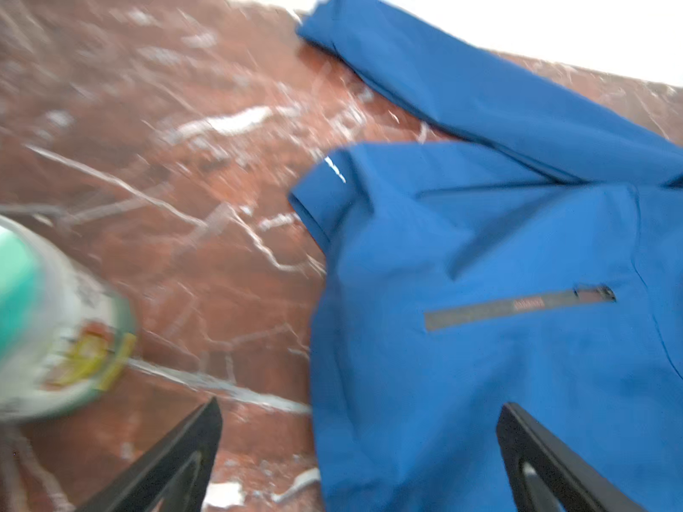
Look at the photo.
Kindly provide the distance between the point at (x=28, y=81) and the blue cloth seen at (x=527, y=288).
=> Best guess: 43.7 cm.
The point at (x=212, y=193): less than 10 cm from camera?
=> No
How far away from the viewer does the blue cloth seen at (x=527, y=288) sit?
=> The blue cloth seen at (x=527, y=288) sits about 20.3 cm away.
